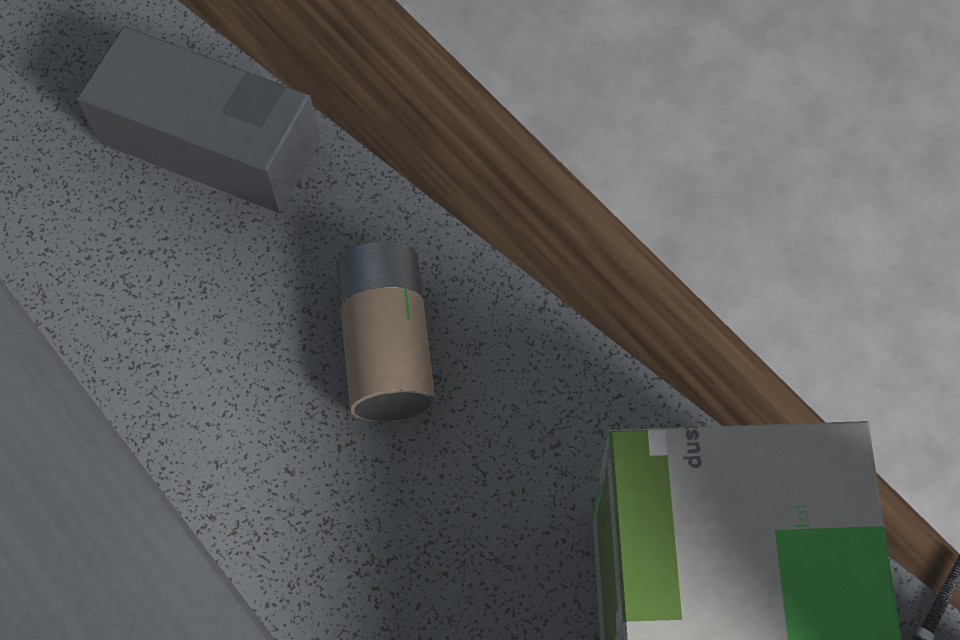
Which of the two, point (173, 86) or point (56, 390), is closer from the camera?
point (56, 390)

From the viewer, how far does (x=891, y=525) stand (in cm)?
42.1

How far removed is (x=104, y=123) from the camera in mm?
460

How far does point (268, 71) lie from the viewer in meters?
0.490

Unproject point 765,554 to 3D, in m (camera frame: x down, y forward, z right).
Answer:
(0.057, 0.339, 0.069)

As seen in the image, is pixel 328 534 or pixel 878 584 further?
pixel 328 534

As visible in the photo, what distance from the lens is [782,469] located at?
1.138ft

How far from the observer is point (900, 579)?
16.27 inches

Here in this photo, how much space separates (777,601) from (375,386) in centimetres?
13.8

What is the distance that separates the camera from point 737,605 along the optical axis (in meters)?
0.334

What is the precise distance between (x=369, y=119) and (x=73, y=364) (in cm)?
12.8

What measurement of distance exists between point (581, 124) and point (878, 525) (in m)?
0.918

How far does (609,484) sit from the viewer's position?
14.04 inches

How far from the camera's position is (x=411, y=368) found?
41.7cm

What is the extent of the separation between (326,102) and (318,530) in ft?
0.498

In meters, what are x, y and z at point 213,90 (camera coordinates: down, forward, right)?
(-0.074, 0.451, -0.086)

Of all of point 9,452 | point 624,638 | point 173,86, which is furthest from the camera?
point 173,86
